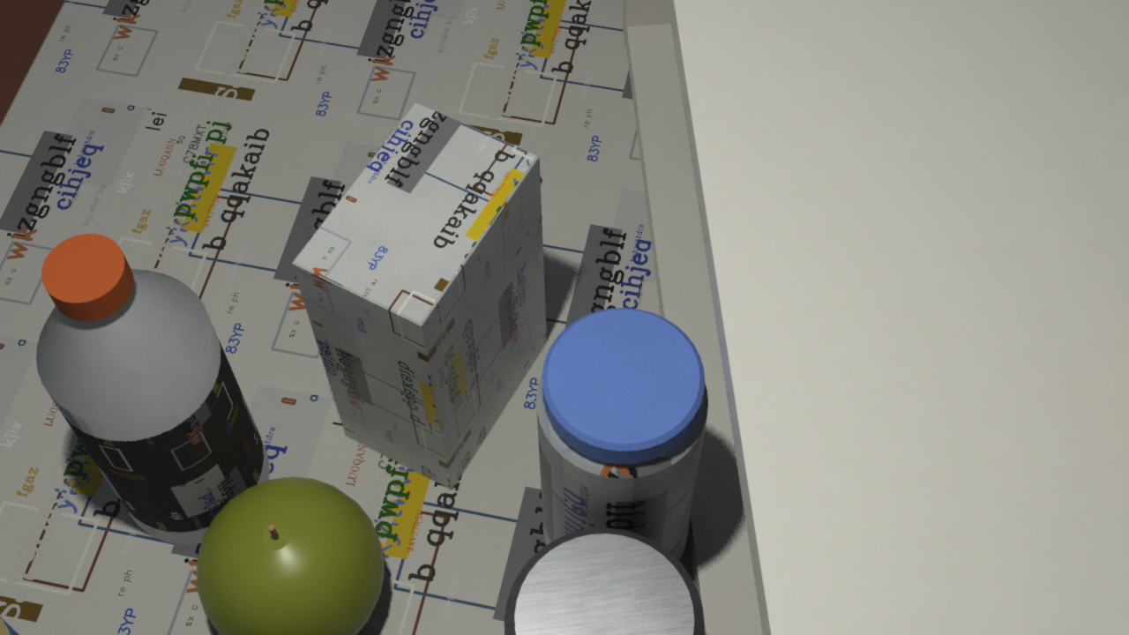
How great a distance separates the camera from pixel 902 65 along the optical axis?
1.852ft

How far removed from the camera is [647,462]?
1.772 ft

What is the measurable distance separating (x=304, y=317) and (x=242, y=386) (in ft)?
0.156

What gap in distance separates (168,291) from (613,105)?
31.0 centimetres

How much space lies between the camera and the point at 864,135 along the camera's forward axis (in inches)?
21.55

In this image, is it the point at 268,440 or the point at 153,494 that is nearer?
the point at 153,494

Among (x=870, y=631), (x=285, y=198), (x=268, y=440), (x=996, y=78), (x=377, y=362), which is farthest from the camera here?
(x=285, y=198)

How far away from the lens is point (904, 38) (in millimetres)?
571

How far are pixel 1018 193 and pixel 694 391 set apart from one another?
0.455ft

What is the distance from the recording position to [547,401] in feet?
1.761

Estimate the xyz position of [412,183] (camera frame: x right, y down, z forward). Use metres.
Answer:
(-0.061, -0.054, 0.583)

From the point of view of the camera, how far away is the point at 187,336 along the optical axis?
566mm

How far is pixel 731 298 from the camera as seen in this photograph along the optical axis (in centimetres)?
51.1

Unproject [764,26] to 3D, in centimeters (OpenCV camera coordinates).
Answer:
(7.9, -11.5, 57.5)

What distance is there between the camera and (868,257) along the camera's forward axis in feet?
1.704

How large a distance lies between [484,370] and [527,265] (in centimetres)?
5.1

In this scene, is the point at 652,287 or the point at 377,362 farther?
the point at 652,287
